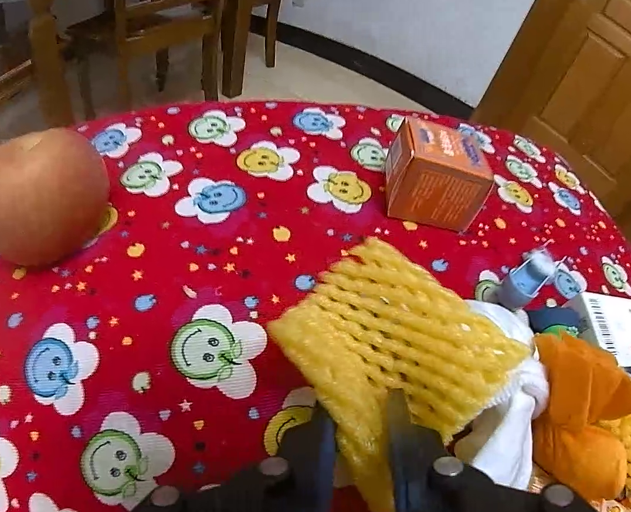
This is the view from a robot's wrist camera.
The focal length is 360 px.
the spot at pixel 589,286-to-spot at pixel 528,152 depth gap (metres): 0.105
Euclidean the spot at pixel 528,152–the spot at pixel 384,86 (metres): 1.531
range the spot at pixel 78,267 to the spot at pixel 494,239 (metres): 0.235
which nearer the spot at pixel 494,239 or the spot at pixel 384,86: spot at pixel 494,239
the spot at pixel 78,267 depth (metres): 0.151
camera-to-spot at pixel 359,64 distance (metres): 1.656
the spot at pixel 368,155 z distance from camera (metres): 0.235
